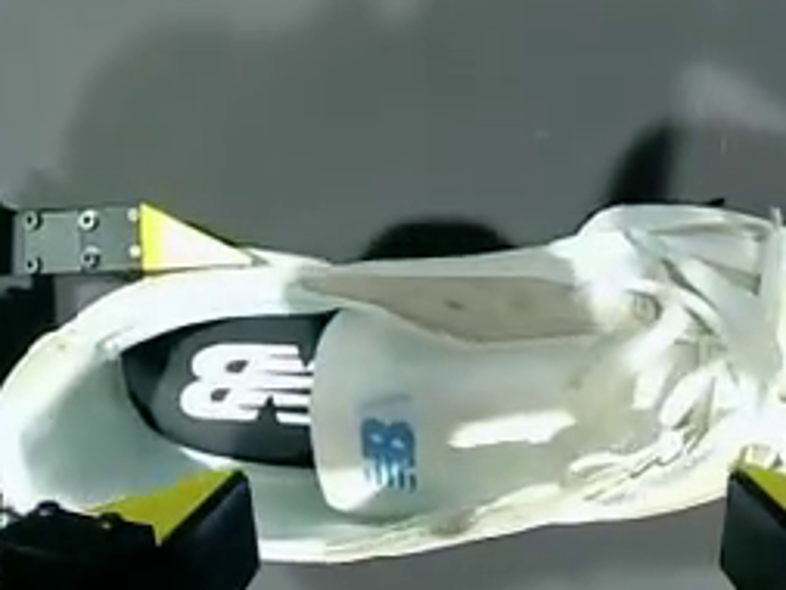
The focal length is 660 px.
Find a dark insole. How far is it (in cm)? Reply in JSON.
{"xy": [222, 383], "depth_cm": 19.0}
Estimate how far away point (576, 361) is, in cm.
15.8
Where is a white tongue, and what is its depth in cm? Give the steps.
Location: (424, 420)
Endpoints: (312, 414), (573, 414)
Size in the image = 573 - 312 = 261 px
True size: about 6.4 cm
Depth = focal length * true size / size in the image = 660 * 6.4 / 261 = 16.2 cm
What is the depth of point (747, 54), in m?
0.255
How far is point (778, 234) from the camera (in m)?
0.192
